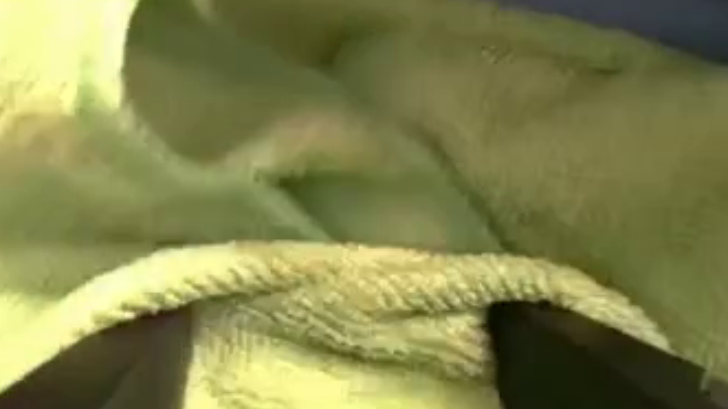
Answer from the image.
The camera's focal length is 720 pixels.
Point [669, 359] is less than 50 millimetres from camera, true? No.
What's the camera's distance to point [476, 267]? Answer in mm. Roughly is fine. Just the number. 92
I'd like to know the distance between point [460, 390] and point [69, 346]. Answer in mm. Roughly is fine. Just the number. 50
Estimate the camera's range to point [69, 346]. Answer in mm. Roughly is fine. Just the number. 81
How far is it from point [20, 194] over to point [361, 245]? Answer in mm. Roughly is fine. Just the number. 47
depth of point [20, 194]
Answer in mm. Roughly is fine. Just the number. 91
Measure how far point [669, 359] and point [379, 166] are from each other. Answer in mm. Roughly is fine. Just the number. 43
